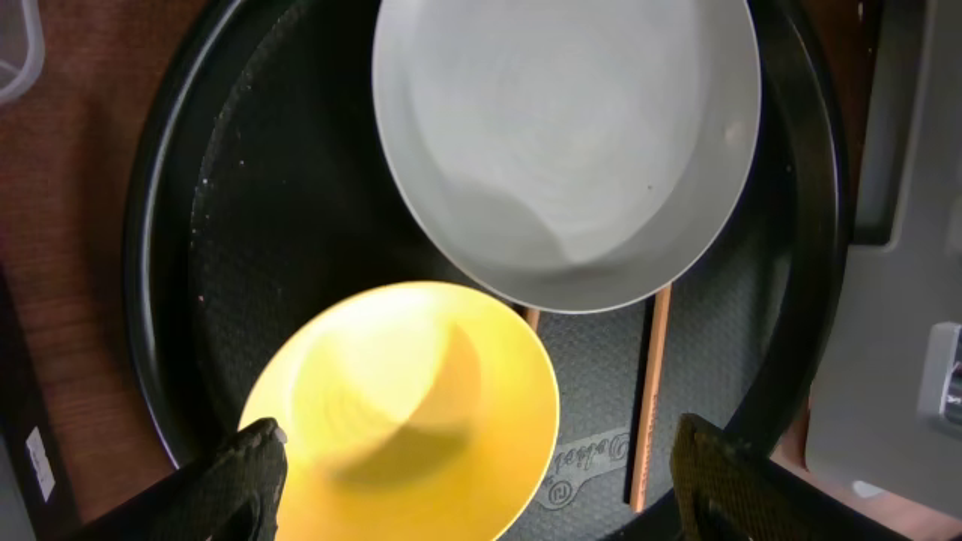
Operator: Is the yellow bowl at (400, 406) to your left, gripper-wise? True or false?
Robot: True.
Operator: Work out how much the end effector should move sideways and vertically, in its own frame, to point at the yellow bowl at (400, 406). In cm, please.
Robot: Move the gripper 3.6 centimetres to the left and 8.0 centimetres down.
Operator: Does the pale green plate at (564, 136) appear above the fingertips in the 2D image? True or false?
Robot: True.
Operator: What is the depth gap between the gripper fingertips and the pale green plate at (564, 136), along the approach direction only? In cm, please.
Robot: Roughly 16.4 centimetres ahead of the tips.
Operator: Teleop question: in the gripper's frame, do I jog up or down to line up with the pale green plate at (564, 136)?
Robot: You'd move up.
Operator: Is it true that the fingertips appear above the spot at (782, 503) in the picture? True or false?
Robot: True.
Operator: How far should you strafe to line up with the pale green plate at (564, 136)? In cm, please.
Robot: It's 4.0 centimetres to the right.
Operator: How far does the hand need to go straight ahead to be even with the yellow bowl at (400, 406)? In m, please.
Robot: It's 0.101 metres.
